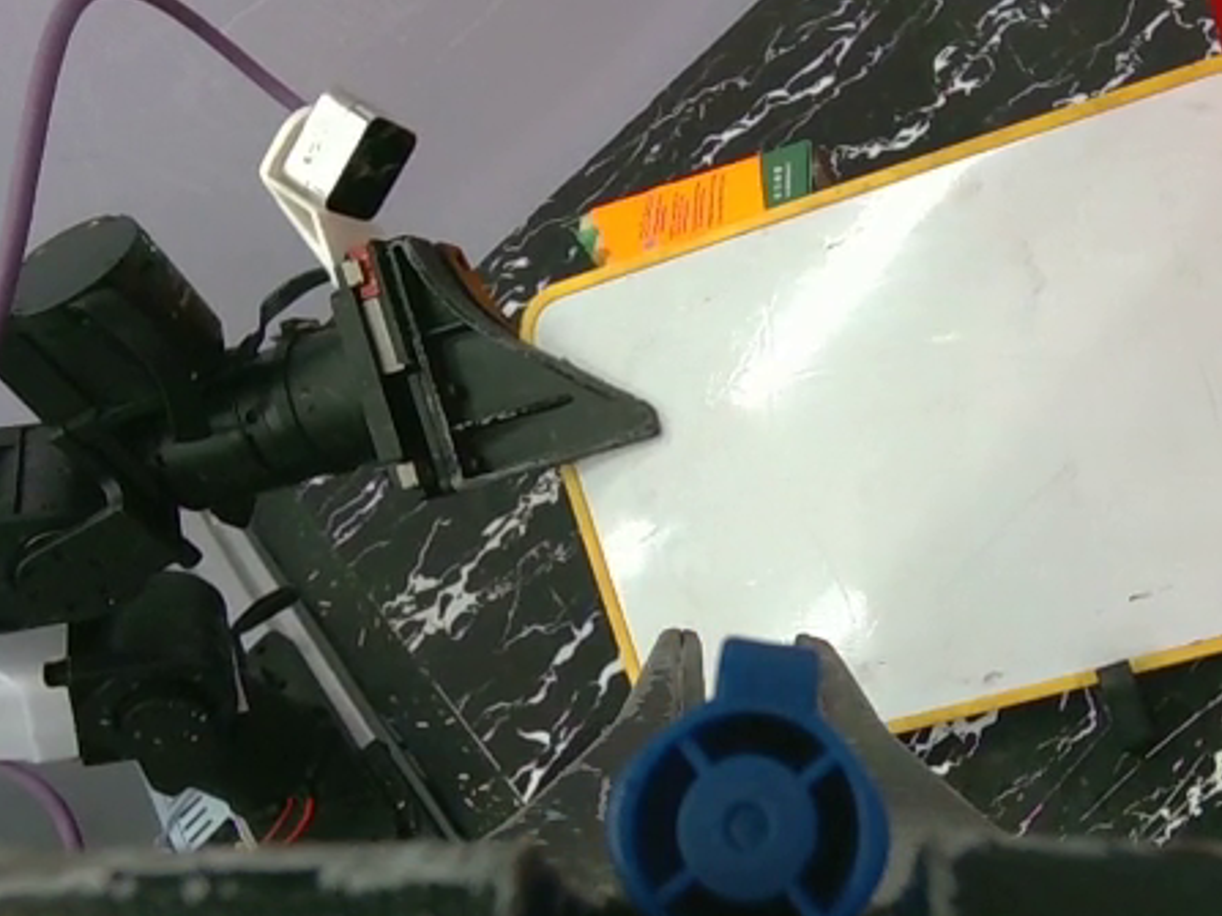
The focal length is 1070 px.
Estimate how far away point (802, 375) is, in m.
0.416
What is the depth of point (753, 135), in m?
0.748
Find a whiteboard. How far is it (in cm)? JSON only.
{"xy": [1010, 406], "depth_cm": 39.9}
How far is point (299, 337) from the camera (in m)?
0.429
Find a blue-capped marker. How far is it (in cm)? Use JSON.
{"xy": [747, 827], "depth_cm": 6.7}
